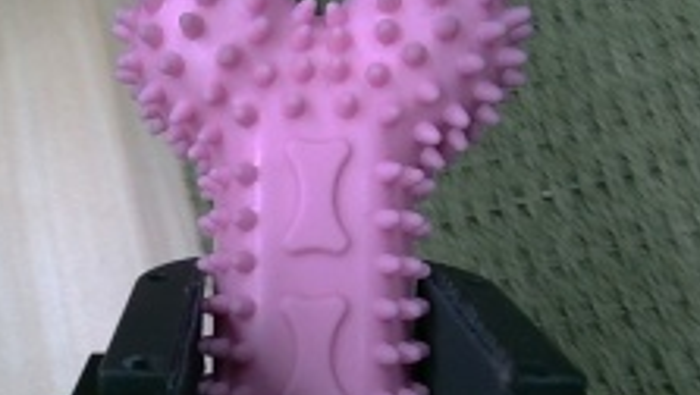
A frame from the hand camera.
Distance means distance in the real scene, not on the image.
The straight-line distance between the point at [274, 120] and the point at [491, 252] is 0.211 meters.
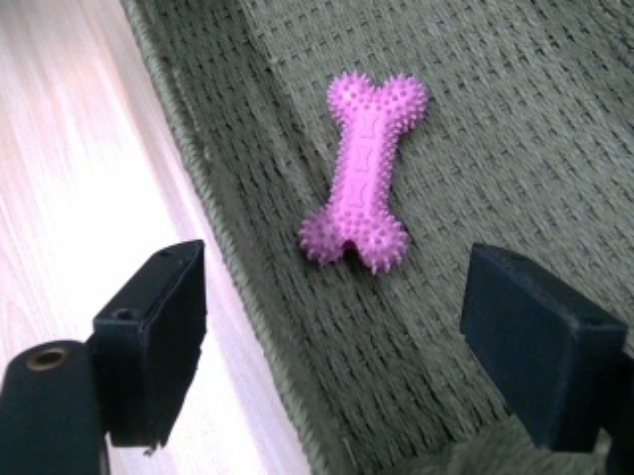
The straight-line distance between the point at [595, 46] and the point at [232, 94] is 0.233 meters.
